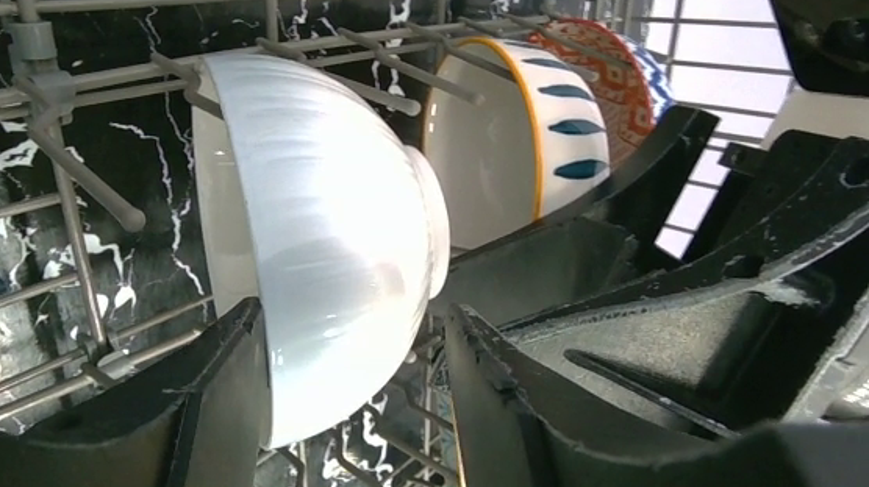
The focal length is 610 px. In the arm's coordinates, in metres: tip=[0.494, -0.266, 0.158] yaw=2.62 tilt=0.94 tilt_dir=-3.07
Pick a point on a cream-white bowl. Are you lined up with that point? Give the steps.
Cream-white bowl: at (325, 219)
Spot straight below the gripper: (354, 304)
Offset right in the image ≈ -0.003 m
Offset up in the image ≈ 0.020 m
Image right, in the arm's axes = (cos(yaw), sin(yaw)) = (cos(2.62), sin(2.62)) = (-0.867, 0.498)
Image up, in the arm's axes = (-sin(yaw), cos(yaw)) = (-0.498, -0.867)
Move = offset right × image right + offset up × image up = -0.003 × (-0.867, 0.498) + 0.020 × (-0.498, -0.867) = (-0.007, -0.019) m
Target = tip + move = (0.494, -0.266) + (-0.007, -0.019) = (0.487, -0.285) m
Distance to move = √((-0.007)² + (-0.019)²) = 0.02025 m
Lined up (within 0.02 m)? 0.02025 ≥ 0.02, so no
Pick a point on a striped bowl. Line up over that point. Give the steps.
Striped bowl: at (554, 161)
Spot straight below the gripper: (354, 304)
Offset right in the image ≈ 0.109 m
Offset up in the image ≈ 0.013 m
Image right, in the arm's axes = (cos(yaw), sin(yaw)) = (cos(2.62), sin(2.62)) = (-0.867, 0.498)
Image up, in the arm's axes = (-sin(yaw), cos(yaw)) = (-0.498, -0.867)
Move = offset right × image right + offset up × image up = 0.109 × (-0.867, 0.498) + 0.013 × (-0.498, -0.867) = (-0.101, 0.043) m
Target = tip + move = (0.494, -0.266) + (-0.101, 0.043) = (0.393, -0.223) m
Distance to move = √((-0.101)² + 0.043²) = 0.110 m
Already lined up (within 0.02 m)? 0.110 ≥ 0.02, so no
